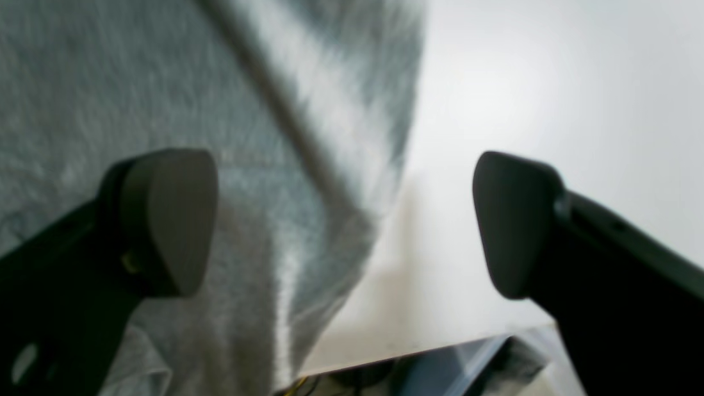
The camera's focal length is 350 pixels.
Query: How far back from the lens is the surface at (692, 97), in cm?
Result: 14.5 centimeters.
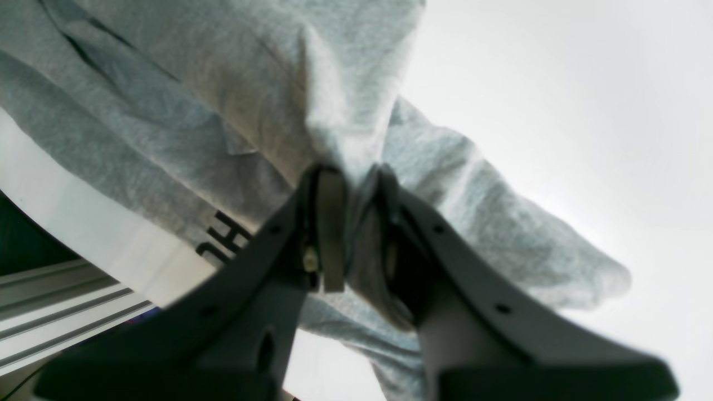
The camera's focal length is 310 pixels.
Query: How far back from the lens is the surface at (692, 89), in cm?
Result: 16.9 centimeters.
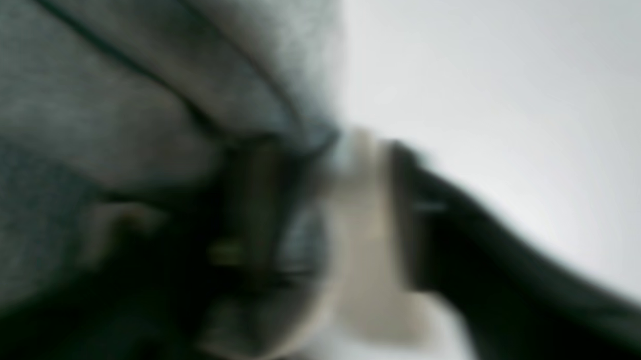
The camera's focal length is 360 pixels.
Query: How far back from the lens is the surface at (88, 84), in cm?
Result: 9.4 centimeters.
